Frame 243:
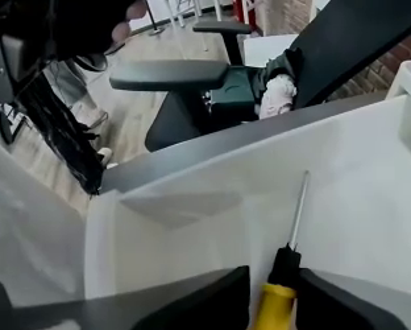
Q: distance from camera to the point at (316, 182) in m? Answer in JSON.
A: {"estimate_m": 0.116}
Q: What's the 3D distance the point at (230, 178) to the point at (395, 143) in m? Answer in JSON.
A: {"estimate_m": 0.127}
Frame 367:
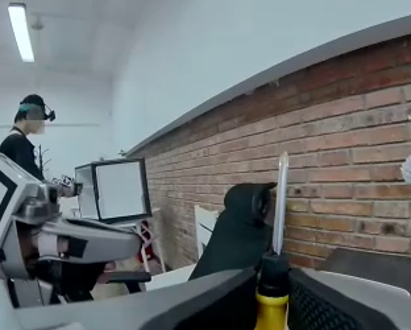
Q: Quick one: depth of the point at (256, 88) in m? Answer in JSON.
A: {"estimate_m": 0.868}
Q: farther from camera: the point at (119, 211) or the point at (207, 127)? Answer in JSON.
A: {"estimate": "point at (119, 211)"}
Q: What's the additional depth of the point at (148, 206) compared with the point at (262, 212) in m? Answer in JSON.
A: {"estimate_m": 0.882}
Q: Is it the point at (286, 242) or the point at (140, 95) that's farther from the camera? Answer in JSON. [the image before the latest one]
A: {"estimate": "point at (140, 95)"}
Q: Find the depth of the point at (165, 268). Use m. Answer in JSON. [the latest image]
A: {"estimate_m": 2.215}
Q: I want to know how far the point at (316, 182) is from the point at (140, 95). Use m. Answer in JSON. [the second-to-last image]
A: {"estimate_m": 2.043}
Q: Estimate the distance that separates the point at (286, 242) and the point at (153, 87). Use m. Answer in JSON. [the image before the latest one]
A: {"estimate_m": 0.362}
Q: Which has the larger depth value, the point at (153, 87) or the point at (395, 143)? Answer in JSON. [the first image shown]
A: {"estimate": "point at (153, 87)"}
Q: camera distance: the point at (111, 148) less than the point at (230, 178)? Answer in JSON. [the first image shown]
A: {"estimate": false}
